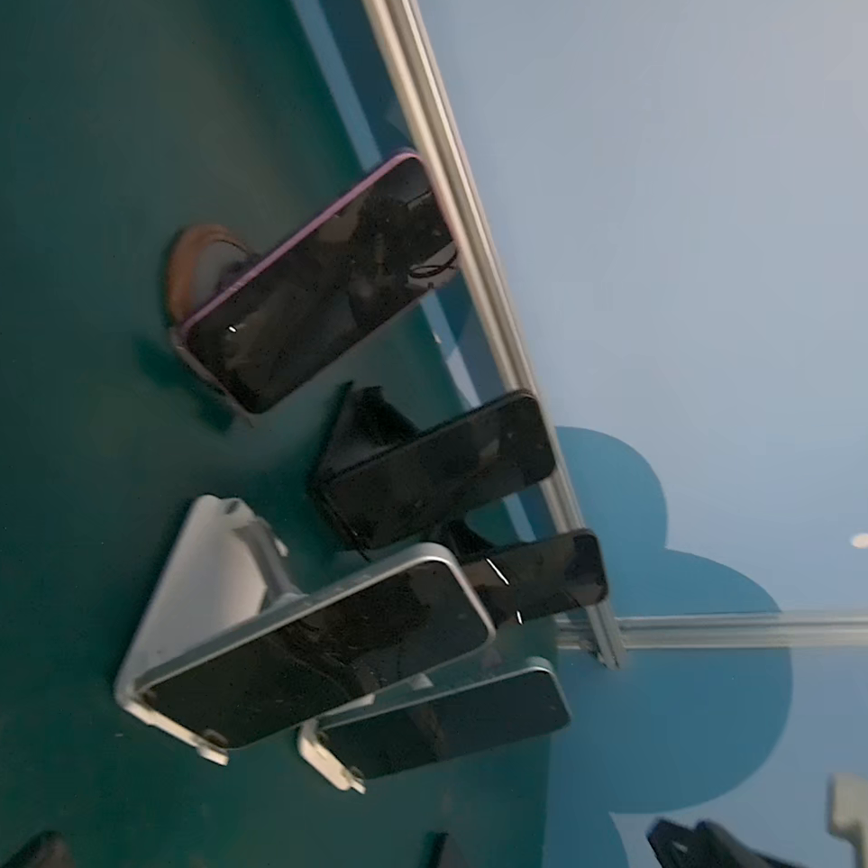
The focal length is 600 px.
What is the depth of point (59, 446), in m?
0.255
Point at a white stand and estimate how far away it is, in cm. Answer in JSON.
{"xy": [225, 570], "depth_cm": 31.7}
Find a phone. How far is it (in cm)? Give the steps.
Position in the image: (358, 265)
Edges: (210, 383), (437, 204)
Size in pixels = √((437 - 210)² + (383 - 204)²) = 289 px
Actual size ≈ 14.3 cm
Depth = focal length × actual size / size in pixels = 600 × 14.3 / 289 = 29.7 cm
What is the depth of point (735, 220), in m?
0.502
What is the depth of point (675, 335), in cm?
58.8
